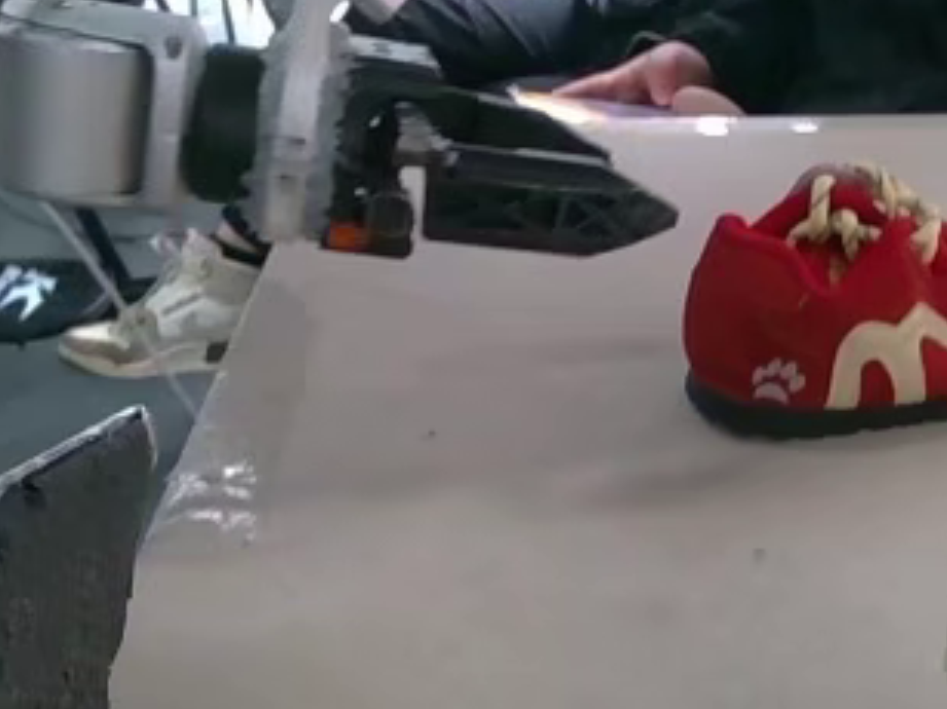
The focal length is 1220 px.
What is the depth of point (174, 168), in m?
0.36
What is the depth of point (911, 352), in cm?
37.7
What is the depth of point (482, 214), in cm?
36.7
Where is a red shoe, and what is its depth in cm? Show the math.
Position in the image: (849, 315)
Opposite edges: (887, 178), (914, 420)
Size in pixels = sqrt((914 - 887)^2 + (420 - 178)^2) = 244 px
Real size: about 7.9 cm
Distance = focal length * real size / size in pixels = 1220 * 7.9 / 244 = 39.5 cm
